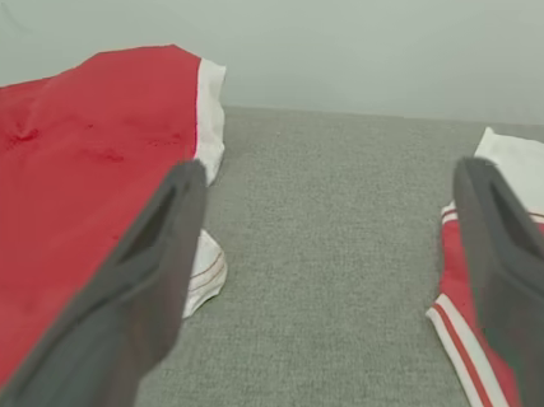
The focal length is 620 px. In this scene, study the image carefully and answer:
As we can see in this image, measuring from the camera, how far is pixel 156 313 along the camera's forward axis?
0.087m

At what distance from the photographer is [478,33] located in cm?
59.3

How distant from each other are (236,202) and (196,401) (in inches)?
5.20

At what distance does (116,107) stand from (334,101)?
302 mm

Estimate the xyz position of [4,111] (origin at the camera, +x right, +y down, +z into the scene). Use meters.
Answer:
(-0.165, -0.058, 0.394)

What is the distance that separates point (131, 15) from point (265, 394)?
1.528 feet

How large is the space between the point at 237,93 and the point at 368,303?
397 mm

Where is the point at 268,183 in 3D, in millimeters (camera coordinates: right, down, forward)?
(-1, -12, 370)

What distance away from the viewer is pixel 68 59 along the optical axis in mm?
635

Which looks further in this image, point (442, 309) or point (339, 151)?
point (339, 151)

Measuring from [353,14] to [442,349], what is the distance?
0.413 meters

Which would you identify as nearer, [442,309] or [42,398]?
[42,398]

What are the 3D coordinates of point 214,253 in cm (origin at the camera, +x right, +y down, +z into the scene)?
(-2.5, 2.3, 29.0)

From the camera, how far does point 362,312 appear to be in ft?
0.917

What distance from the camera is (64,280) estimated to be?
0.288 m

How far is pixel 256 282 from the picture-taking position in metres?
0.298

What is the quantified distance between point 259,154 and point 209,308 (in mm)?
144

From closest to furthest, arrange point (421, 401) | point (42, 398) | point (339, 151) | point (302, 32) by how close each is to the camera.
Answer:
point (42, 398) < point (421, 401) < point (339, 151) < point (302, 32)

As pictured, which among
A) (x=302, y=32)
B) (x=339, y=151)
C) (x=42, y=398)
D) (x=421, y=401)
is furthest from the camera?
(x=302, y=32)

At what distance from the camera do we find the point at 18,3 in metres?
0.611

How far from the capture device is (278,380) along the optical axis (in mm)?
252

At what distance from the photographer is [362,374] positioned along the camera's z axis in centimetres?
25.4
